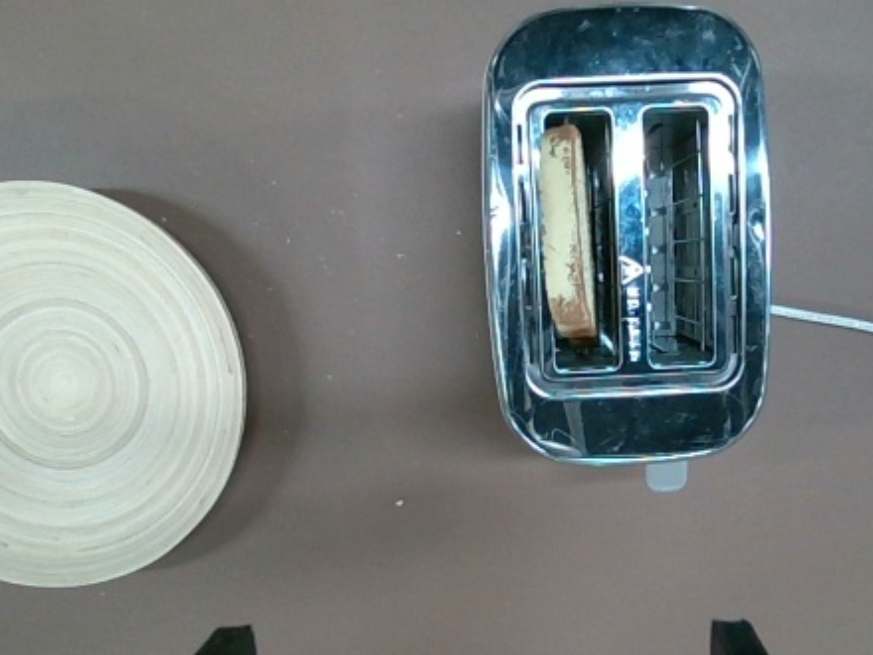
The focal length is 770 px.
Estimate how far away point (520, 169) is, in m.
0.409
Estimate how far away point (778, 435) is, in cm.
61.1
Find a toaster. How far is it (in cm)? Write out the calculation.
Pixel: (625, 173)
Opposite edges: (626, 6), (626, 461)
Apparent size = 461 - 6 = 455 px
Actual size ≈ 24.2 cm
Depth = focal length × actual size / apparent size = 770 × 24.2 / 455 = 41.0 cm
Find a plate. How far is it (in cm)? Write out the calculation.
Pixel: (70, 368)
Opposite edges: (71, 187), (71, 584)
Apparent size = 584 - 187 = 397 px
Actual size ≈ 30.0 cm
Depth = focal length × actual size / apparent size = 770 × 30.0 / 397 = 58.2 cm
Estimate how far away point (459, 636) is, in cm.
62.5
